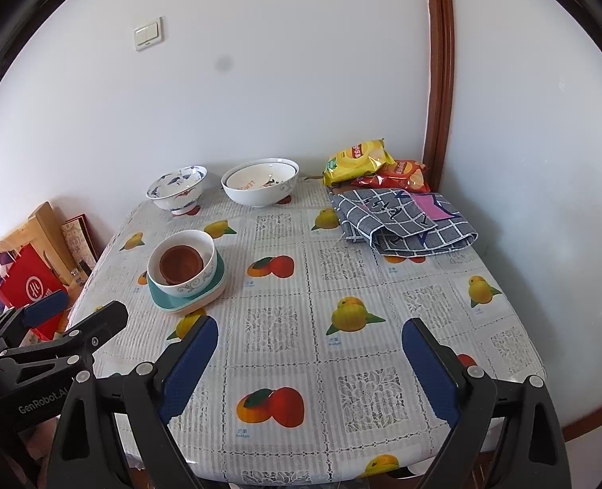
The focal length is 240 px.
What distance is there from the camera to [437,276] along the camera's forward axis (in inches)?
15.08

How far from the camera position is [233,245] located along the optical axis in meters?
0.48

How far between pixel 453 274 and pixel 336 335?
24.8 cm

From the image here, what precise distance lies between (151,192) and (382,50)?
2.471 ft

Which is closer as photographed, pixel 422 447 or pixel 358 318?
pixel 422 447

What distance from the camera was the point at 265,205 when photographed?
1.876 ft

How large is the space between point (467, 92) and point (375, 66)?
266 millimetres

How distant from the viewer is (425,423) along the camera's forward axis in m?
0.21

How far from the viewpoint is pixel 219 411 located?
0.24m

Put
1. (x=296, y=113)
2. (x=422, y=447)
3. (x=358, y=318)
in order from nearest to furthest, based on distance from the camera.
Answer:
(x=422, y=447), (x=358, y=318), (x=296, y=113)

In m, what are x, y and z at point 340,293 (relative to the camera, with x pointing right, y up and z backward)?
(0.063, -0.077, -0.379)

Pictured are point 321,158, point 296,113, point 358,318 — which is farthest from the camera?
point 321,158

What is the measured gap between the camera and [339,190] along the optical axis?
23.84 inches

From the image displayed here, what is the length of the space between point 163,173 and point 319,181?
48.9 centimetres

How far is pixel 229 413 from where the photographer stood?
241 mm

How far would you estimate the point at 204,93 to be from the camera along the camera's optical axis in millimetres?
544

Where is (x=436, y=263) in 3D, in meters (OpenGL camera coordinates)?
(0.251, -0.035, -0.405)

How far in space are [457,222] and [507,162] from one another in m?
0.22

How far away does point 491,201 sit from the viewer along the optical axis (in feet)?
1.56

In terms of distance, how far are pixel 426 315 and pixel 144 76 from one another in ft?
2.92

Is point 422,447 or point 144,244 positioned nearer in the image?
point 422,447

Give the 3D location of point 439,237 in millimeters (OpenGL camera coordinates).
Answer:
(269, 16, -420)

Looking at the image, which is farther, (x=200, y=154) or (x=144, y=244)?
(x=200, y=154)
